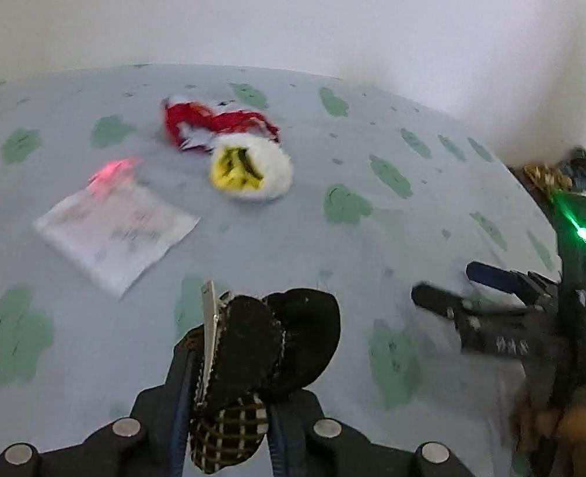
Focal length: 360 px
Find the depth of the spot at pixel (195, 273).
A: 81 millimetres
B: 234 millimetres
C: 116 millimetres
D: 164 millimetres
B
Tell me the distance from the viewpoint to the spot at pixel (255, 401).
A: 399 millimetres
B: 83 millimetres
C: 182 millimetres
B
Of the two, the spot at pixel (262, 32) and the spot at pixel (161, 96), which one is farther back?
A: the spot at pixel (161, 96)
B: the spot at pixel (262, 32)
B
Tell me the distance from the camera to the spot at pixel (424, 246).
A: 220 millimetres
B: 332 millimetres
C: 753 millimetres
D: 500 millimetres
B
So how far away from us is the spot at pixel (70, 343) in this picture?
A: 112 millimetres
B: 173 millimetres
B
